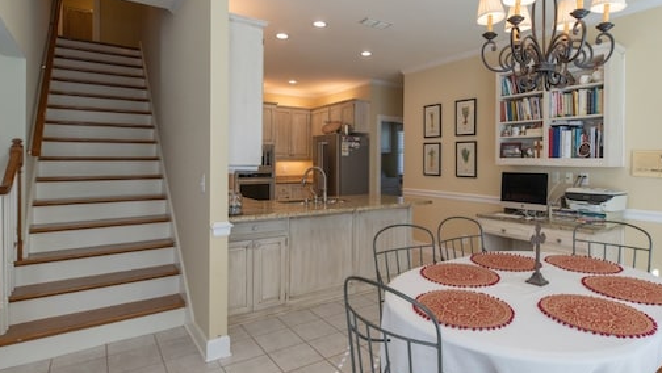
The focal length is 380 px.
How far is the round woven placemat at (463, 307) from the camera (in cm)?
149.0
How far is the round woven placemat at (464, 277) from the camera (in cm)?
192.5
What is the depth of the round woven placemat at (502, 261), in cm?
216.4
